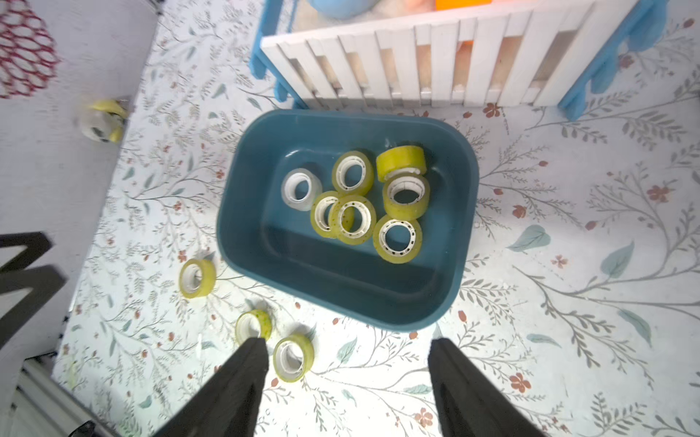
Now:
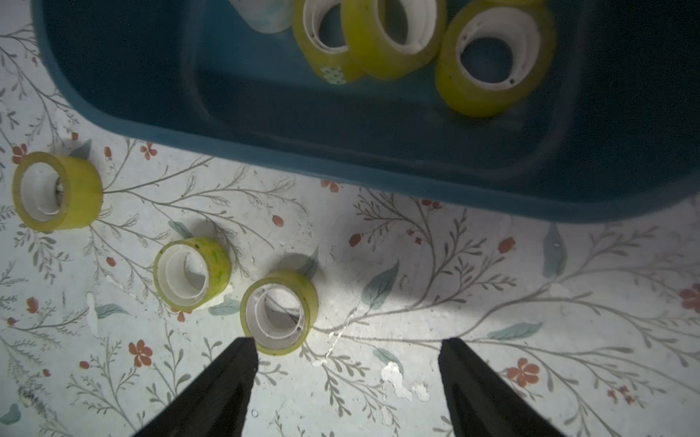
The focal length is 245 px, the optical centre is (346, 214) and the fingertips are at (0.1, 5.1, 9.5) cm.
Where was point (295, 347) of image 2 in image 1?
[298, 379]
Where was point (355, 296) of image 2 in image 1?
[333, 354]
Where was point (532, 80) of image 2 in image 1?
[412, 253]
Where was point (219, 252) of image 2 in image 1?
[267, 319]
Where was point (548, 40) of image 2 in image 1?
[419, 236]
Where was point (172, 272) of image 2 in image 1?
[243, 328]
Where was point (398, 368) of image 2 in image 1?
[354, 403]
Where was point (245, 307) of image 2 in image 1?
[276, 352]
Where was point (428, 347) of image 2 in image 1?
[371, 392]
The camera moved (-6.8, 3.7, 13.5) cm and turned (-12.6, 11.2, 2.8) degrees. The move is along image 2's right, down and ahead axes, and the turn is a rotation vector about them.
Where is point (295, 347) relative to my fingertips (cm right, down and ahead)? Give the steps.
Match in image 1: (298, 379)
Lens distortion: small, but non-square pixels can throw off triangulation
Estimated depth ≈ 13.7 cm
Right of the camera ≈ -2.8 cm
Down from the camera ≈ 6.9 cm
Offset = (right, down, depth) - fingertips = (-2.8, 6.9, 13.7) - (0.1, 5.1, 9.5) = (-2.9, 1.8, 4.2) cm
If I closed now, would that point be between the fingertips? no
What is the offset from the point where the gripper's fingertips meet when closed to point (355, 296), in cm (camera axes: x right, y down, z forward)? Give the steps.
Match in image 1: (333, 354)
Lens distortion: small
Corrected for the turn = (333, 354) rotated by (12.6, -11.2, -2.8) degrees = (292, 294)
Shift in x = 292 - 355 = -63 px
Pixels from centre = 292 - 346 = -54 px
Depth = (focal length * move right - pixels from centre * move ahead) / shift = (245 * (-6.8) - (-54) * 13.5) / (-63) = (-1666 - (-729)) / (-63) = -937 / (-63) = 14.9 cm
Right of the camera ≈ 0.5 cm
Down from the camera ≈ 4.6 cm
Offset = (right, down, depth) - fingertips = (0.5, 4.6, 14.9) - (0.1, 5.1, 9.5) = (0.4, -0.5, 5.4) cm
If I closed now, would that point be between the fingertips? no
